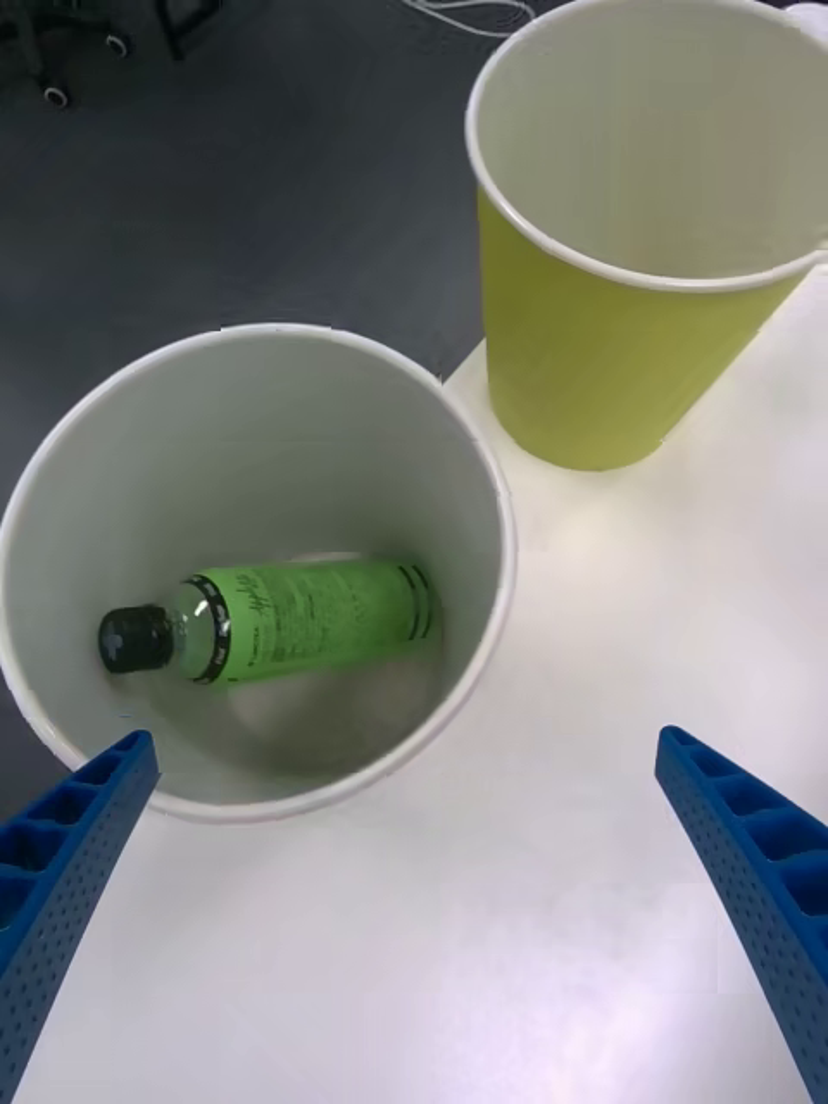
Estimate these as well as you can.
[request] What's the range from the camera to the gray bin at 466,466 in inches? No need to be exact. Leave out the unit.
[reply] 12
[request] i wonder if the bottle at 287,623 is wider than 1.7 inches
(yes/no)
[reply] yes
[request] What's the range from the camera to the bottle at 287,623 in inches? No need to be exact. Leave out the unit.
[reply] 14
